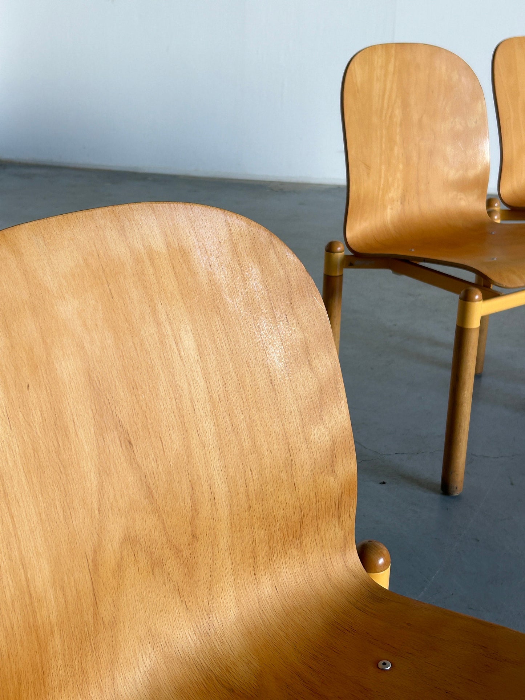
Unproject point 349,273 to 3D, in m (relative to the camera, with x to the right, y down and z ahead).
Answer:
(0.34, -0.30, 2.76)

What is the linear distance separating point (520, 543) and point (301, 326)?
0.87 m

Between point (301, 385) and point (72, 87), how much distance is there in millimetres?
4950

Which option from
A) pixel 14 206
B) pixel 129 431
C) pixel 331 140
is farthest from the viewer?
pixel 331 140

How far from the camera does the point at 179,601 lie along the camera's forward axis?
494mm

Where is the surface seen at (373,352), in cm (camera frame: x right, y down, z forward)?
(32, 1, 203)

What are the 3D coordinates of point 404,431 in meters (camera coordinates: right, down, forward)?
(0.32, 0.18, 1.59)

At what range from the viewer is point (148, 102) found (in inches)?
187

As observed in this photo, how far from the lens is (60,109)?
4.99 metres

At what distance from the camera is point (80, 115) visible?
4.96 metres

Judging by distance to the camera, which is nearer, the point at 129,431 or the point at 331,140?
the point at 129,431

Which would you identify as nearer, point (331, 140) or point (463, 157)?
point (463, 157)

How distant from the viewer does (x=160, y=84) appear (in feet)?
15.4

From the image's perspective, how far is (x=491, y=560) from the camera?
46.5 inches

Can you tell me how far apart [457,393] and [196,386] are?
34.2 inches

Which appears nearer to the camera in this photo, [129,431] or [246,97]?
[129,431]

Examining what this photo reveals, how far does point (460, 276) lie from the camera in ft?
8.71

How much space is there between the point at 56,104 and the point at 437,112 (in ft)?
13.2

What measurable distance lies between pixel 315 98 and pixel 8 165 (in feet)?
7.36

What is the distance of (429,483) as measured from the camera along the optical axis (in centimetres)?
140

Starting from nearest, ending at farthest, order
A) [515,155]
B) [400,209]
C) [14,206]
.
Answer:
1. [400,209]
2. [515,155]
3. [14,206]

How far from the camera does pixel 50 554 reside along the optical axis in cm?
42

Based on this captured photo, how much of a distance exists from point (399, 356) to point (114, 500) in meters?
1.62
